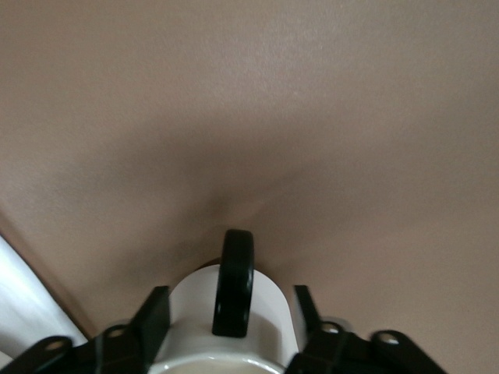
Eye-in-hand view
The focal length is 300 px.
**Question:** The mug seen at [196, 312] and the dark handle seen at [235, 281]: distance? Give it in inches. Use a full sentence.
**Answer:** The segment joining the mug seen at [196, 312] and the dark handle seen at [235, 281] has a length of 1.2 inches.

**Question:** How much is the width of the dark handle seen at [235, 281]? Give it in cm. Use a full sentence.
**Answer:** The breadth of the dark handle seen at [235, 281] is about 1.5 centimetres.

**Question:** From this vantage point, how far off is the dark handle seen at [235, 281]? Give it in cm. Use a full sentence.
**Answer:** The dark handle seen at [235, 281] appears at a camera distance of 12.6 centimetres.

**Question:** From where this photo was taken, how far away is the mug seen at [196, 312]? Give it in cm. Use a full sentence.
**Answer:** Seen from the camera, the mug seen at [196, 312] lies at a depth of 14.1 centimetres.

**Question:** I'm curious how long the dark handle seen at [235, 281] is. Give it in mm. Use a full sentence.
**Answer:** The maximum extent of the dark handle seen at [235, 281] is roughly 48 millimetres.

